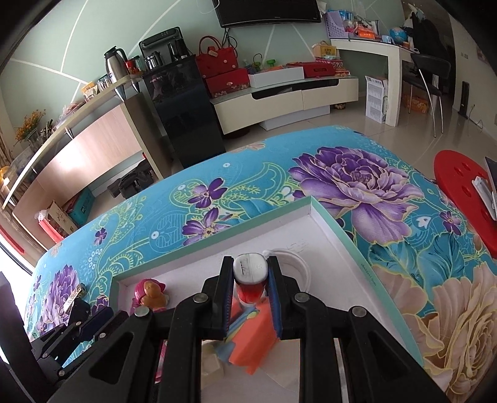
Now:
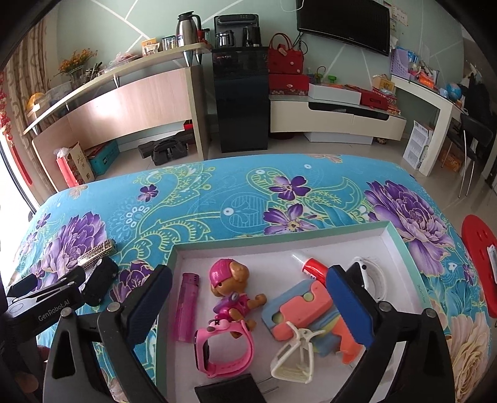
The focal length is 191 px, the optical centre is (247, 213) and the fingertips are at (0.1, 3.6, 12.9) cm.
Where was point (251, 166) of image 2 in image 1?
[175, 183]
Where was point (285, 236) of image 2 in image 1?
[195, 245]
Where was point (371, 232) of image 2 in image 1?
[295, 213]
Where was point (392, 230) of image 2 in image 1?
[317, 205]
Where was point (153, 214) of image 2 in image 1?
[105, 254]
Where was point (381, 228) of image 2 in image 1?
[305, 206]
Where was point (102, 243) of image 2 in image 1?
[75, 288]
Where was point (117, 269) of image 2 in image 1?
[88, 306]
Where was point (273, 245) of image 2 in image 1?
[188, 256]
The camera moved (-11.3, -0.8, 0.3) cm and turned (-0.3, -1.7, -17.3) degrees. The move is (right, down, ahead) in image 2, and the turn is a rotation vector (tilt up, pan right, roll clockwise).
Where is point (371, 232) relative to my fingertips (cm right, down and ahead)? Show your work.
In image 1: (295, 213)
Lens distortion: too large to triangulate
Depth: about 22.3 cm
Right of the camera: about 17.1 cm
Down from the camera: about 2.6 cm
Offset = (right, down, depth) - fingertips = (17.1, 2.6, 22.3) - (0.1, 3.6, 12.9) = (17.0, -1.0, 9.4) cm
Between the fingers? no
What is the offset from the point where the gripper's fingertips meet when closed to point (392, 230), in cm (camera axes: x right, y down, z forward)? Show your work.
In image 1: (317, 205)
Lens distortion: too large to triangulate
Depth: about 20.6 cm
Right of the camera: about 19.9 cm
Down from the camera: about 2.4 cm
Offset = (right, down, depth) - fingertips = (19.9, 2.4, 20.6) - (0.1, 3.6, 12.9) = (19.8, -1.2, 7.7) cm
Between the fingers? no
